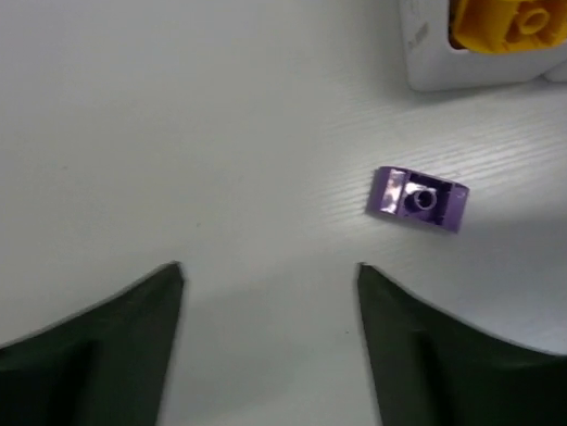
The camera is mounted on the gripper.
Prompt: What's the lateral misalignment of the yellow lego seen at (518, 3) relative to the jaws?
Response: For the yellow lego seen at (518, 3): 11.9 centimeters to the right.

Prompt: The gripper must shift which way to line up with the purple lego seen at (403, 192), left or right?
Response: I'm going with right.

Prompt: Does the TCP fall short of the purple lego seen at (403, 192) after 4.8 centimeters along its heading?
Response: yes

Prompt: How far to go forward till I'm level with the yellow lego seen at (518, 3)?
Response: 12.7 centimeters or so.

